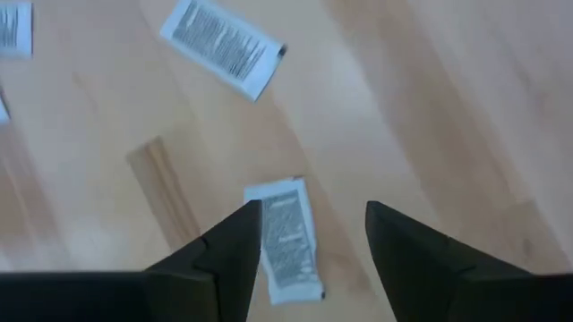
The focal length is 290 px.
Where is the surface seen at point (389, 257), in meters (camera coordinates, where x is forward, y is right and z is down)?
(0.086, 0.031, 0.028)

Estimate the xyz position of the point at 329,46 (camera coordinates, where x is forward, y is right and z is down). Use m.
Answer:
(0.148, 0.022, -0.059)

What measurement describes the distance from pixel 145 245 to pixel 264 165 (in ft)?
0.25

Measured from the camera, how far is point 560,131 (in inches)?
5.47

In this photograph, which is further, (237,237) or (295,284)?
(295,284)

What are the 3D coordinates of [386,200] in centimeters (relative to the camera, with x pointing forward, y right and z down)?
(14.5, 4.9, 2.0)

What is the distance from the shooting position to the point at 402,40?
0.14 meters

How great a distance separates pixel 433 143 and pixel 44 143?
0.21 m

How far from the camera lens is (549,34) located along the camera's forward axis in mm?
140

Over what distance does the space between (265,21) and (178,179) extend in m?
0.10

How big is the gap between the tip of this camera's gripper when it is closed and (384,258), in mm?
30

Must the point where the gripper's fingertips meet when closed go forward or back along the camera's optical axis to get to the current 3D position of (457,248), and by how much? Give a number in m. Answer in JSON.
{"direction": "back", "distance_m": 0.041}

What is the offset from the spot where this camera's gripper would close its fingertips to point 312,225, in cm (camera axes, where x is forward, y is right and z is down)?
(3.8, 0.2, 1.4)

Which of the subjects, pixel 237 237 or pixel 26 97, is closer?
pixel 237 237

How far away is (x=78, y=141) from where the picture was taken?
0.518ft

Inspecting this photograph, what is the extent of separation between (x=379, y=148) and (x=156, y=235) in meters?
0.12

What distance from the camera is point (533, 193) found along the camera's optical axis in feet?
0.46

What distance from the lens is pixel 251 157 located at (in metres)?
0.15

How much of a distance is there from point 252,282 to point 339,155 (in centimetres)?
7.9

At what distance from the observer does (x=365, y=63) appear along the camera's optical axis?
0.481 feet

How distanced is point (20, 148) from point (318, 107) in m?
0.17

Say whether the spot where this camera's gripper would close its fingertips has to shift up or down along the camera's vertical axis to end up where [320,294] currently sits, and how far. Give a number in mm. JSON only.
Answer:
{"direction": "down", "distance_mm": 49}

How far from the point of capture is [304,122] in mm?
148

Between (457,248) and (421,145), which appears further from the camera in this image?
(421,145)

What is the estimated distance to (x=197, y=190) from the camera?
0.500ft
